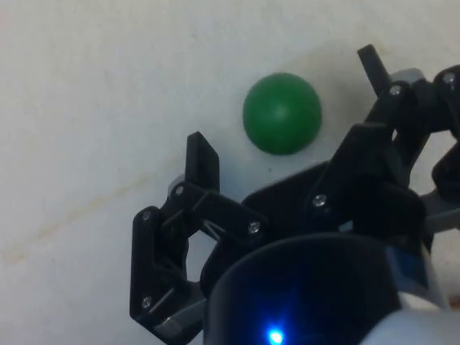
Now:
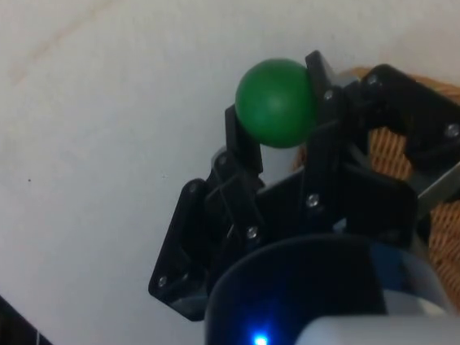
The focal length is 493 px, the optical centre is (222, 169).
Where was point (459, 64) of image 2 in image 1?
out of view
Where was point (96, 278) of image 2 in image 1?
out of view
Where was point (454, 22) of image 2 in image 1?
out of view
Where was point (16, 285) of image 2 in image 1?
out of view
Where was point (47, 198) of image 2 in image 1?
out of view
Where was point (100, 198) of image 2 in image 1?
out of view
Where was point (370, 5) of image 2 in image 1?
out of view
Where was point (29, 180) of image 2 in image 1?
out of view
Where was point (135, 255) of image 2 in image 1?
out of view
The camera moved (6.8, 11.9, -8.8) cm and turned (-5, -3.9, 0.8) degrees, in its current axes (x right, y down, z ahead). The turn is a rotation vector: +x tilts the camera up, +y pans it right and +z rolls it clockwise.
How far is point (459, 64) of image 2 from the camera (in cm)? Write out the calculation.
Same point in image 1: out of view, so can't triangulate
Depth by eye ≈ 37.3 cm
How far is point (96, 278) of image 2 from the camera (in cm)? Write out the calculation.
Same point in image 1: out of view, so can't triangulate
Depth by eye ≈ 56.9 cm
